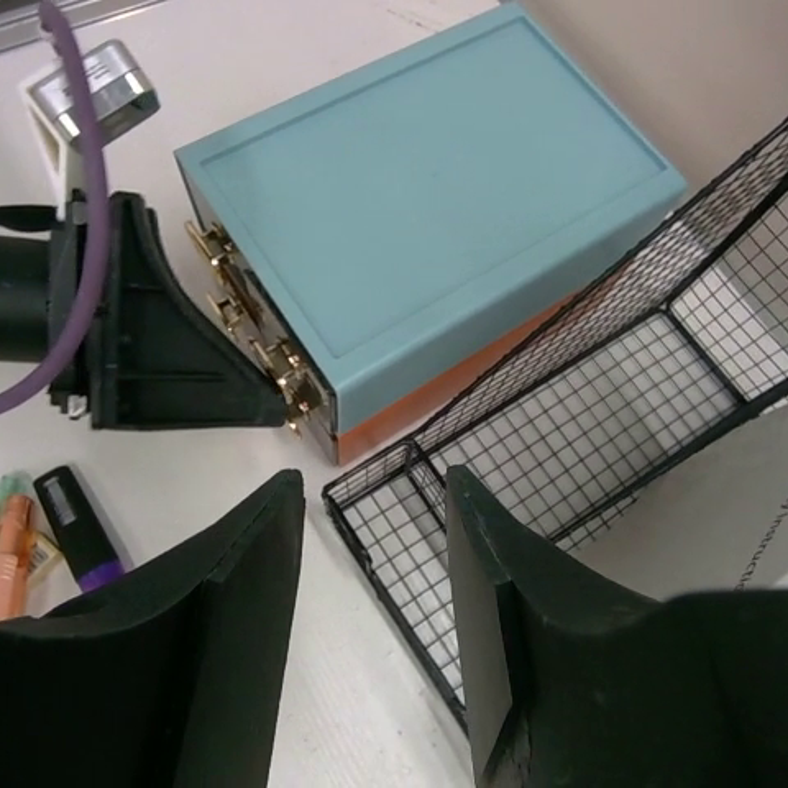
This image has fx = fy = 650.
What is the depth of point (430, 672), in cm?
39.4
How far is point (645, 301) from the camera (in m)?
0.46
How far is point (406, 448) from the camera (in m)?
0.40
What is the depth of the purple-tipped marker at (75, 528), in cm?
36.7
